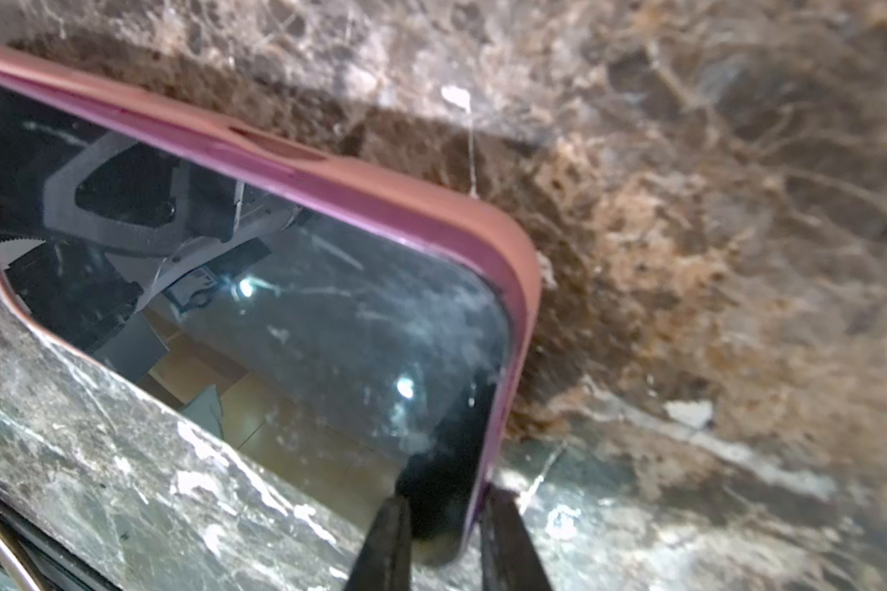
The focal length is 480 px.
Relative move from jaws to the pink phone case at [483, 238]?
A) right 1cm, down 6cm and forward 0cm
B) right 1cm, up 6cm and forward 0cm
B)

